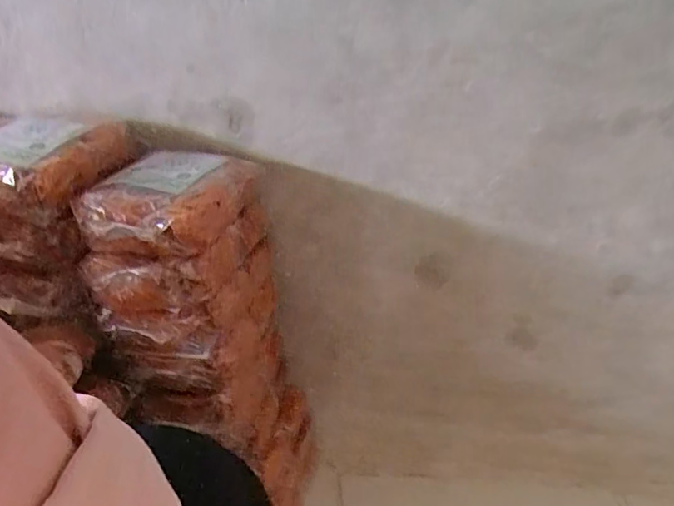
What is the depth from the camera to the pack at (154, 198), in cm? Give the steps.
Opposite edges: (72, 202), (249, 202)
True size across the view ~ 17.9 cm
Size in the image = 249 - 72 = 177 px
Focal length ~ 520 px
Depth = focal length * true size / size in the image = 520 * 17.9 / 177 = 52.6 cm
